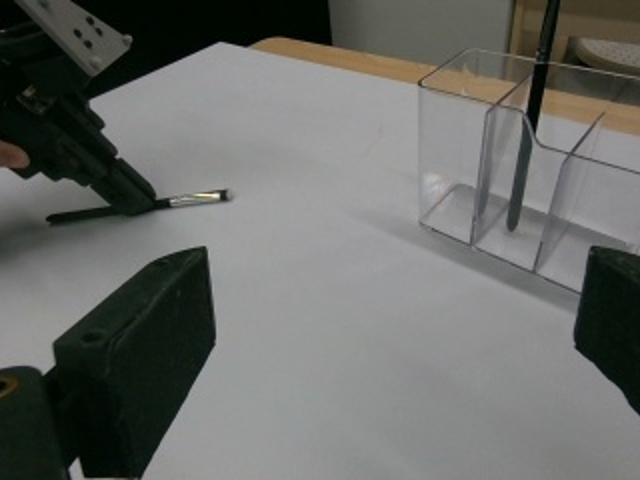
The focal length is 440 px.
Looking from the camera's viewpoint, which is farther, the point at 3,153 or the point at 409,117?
the point at 409,117

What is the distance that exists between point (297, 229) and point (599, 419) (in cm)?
20.9

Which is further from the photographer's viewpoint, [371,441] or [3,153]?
[3,153]

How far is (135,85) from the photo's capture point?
1.841ft

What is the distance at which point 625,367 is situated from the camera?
0.267ft

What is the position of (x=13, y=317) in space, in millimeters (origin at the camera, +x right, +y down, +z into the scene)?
(-192, 48, 288)

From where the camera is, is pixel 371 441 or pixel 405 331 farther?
pixel 405 331

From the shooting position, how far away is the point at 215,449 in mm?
205

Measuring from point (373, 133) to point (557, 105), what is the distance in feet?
0.60

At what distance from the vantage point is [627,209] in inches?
7.30

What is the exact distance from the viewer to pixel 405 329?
237 millimetres

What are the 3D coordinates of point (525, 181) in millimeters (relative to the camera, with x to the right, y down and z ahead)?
(105, -30, 215)

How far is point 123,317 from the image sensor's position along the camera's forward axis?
6.8 centimetres

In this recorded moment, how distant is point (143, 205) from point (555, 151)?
28.8cm

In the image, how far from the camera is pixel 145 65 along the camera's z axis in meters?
1.34

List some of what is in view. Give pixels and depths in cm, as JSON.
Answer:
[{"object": "organizer", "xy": [453, 129], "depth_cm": 22.8}]

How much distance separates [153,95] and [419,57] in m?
1.29

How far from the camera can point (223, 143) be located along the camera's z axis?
16.55 inches
